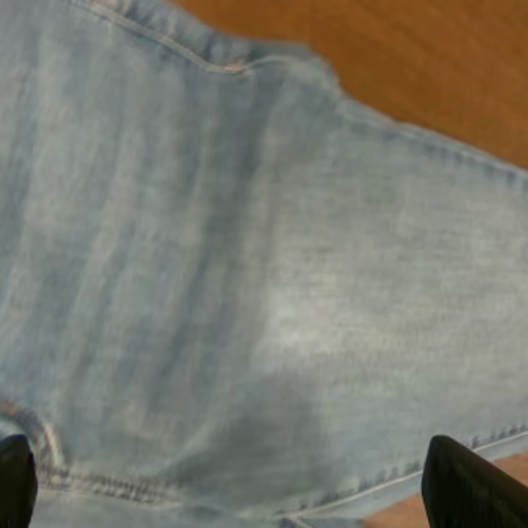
side offset the cloth at pixel (99, 244) (centimeters; use signs: + is right): -6
the cloth at pixel (99, 244) distance along gripper axis (centimeters): 14
